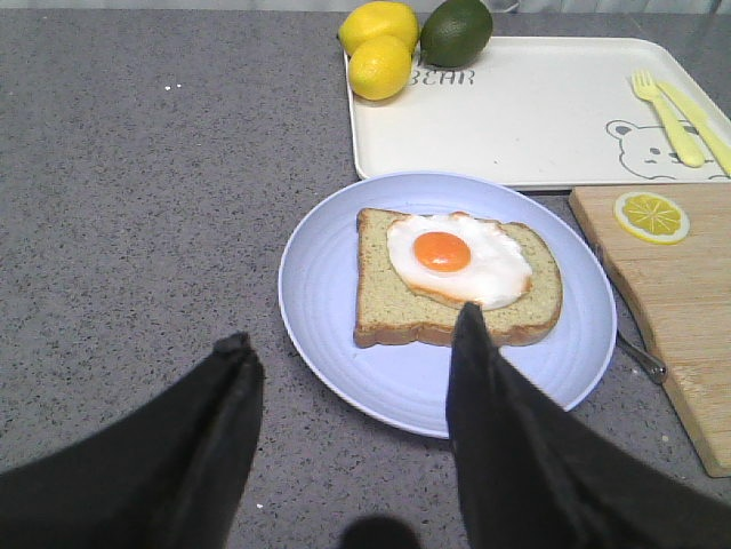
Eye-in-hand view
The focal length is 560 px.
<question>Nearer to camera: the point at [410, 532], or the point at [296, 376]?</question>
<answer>point at [410, 532]</answer>
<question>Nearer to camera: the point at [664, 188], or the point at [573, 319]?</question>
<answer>point at [573, 319]</answer>
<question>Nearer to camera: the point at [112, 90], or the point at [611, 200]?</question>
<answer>point at [611, 200]</answer>
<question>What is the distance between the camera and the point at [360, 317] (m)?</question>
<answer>0.361</answer>
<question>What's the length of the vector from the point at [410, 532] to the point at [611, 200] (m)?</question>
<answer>0.309</answer>
